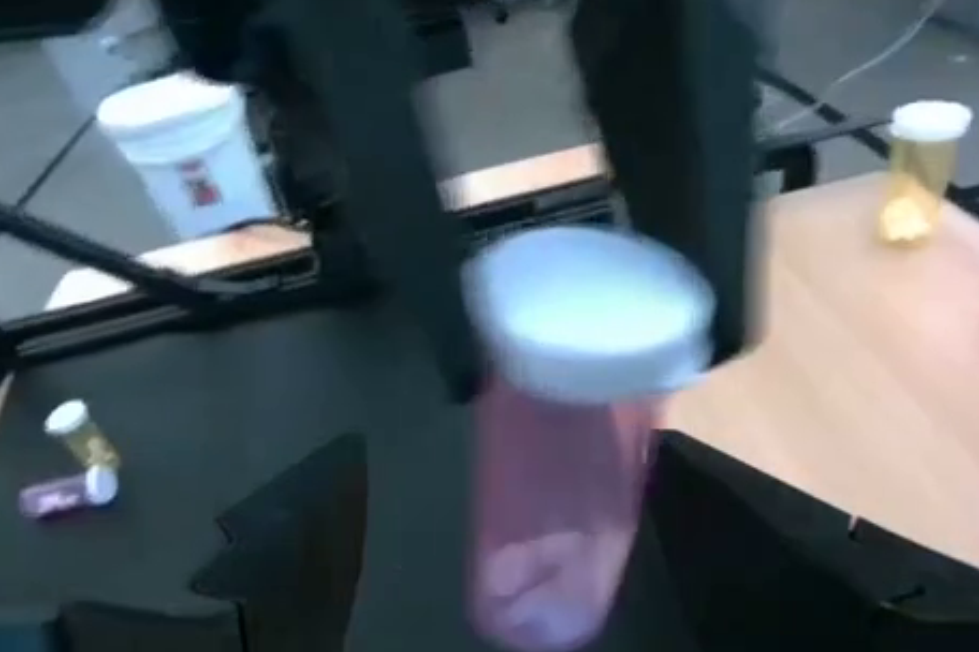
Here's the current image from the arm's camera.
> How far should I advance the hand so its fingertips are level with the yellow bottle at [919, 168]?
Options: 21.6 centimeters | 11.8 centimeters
21.6 centimeters
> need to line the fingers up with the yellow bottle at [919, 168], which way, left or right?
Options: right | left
right
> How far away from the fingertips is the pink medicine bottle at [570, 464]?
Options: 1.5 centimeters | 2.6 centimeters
2.6 centimeters
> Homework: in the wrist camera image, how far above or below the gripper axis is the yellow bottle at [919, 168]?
Up 1.9 centimeters
